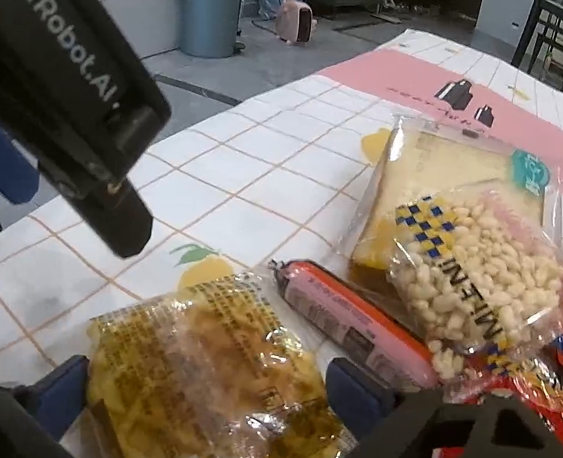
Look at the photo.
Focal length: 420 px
please estimate depth for point <162, 61>
Roughly is fine. Don't use digits. -> One hundred sixty-three centimetres.
i need the depth for point <194, 75>
Roughly is fine. Don't use digits. -> One hundred fifty-three centimetres.
How far is the yellow snack pack at <211, 381> from where the picture was taken? Roughly is fine. Don't use digits. -> Eleven centimetres.
Camera-to-pink sausage at <348, 318> range? Roughly is fine. Don't use digits. -> Seventeen centimetres.
Need the farther of point <269, 389> and point <158, 64> from the camera. -> Point <158, 64>.
Given point <128, 21> and point <242, 199>, return the one farther from the camera. -> Point <128, 21>.
